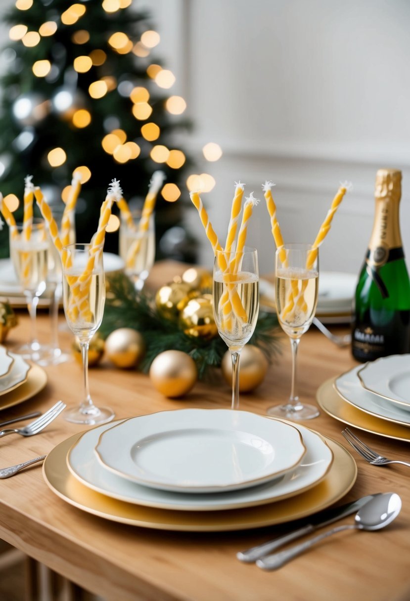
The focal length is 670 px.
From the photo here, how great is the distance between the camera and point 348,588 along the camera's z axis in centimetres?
59

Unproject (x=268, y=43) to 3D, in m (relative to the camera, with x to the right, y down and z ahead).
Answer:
(0.33, -1.35, 3.51)

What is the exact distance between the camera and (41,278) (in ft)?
4.17

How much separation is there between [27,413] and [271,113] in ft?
9.46

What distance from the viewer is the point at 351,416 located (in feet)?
3.18

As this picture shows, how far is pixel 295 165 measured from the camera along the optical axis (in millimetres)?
3486

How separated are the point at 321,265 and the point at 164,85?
1.19 m

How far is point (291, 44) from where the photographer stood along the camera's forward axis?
3412 millimetres

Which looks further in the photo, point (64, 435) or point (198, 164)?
point (198, 164)

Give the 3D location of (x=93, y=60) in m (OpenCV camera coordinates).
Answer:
(-0.52, -1.12, 3.11)

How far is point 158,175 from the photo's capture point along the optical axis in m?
1.34

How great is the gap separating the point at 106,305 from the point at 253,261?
20.7 inches

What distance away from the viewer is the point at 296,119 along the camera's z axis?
346 cm

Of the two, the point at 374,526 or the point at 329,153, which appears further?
the point at 329,153

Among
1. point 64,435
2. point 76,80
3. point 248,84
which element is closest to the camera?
point 64,435

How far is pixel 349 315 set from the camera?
58.1 inches

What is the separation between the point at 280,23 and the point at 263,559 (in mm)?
3280

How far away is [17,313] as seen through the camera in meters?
1.58

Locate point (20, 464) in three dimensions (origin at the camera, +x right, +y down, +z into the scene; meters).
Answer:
(-0.23, 0.21, 0.84)

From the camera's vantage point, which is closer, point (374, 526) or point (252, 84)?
point (374, 526)

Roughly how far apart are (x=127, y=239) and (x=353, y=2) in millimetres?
2218

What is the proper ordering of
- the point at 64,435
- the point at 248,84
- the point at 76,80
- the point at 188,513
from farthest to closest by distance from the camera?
the point at 248,84 > the point at 76,80 > the point at 64,435 > the point at 188,513

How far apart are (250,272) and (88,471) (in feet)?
1.10
